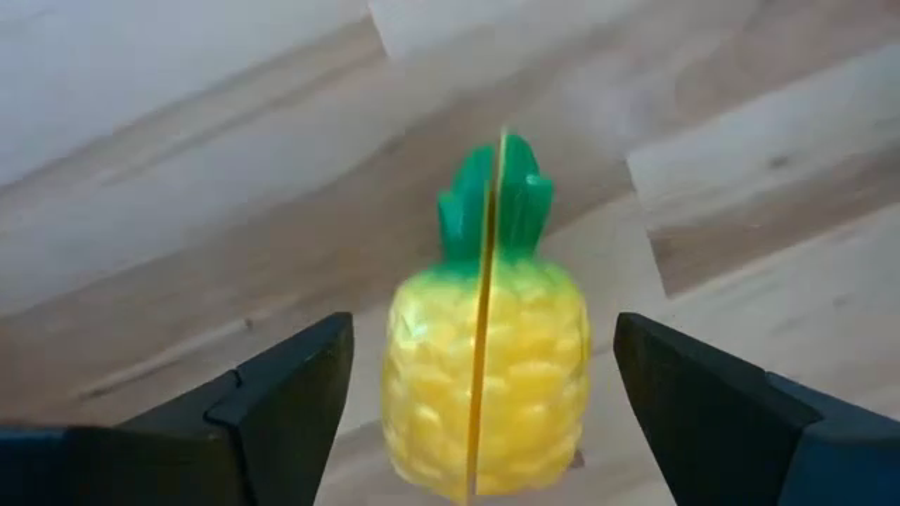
What is the depth value of the toy pineapple at pixel x=484, y=368, in inches?
Close to 4 in.
